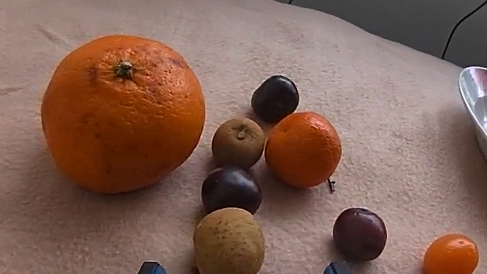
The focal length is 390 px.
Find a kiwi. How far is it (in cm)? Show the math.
Position in the image: (229, 248)
Edge pixels: (195, 251), (264, 244)
Size in pixels = sqrt((264 - 195)^2 + (251 - 244)^2) = 69 px
Real size ≈ 2.5 cm
Depth = focal length * real size / size in pixels = 390 * 2.5 / 69 = 14.1 cm
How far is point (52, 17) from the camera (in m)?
0.247
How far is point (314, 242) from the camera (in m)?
0.168
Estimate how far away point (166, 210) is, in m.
0.163
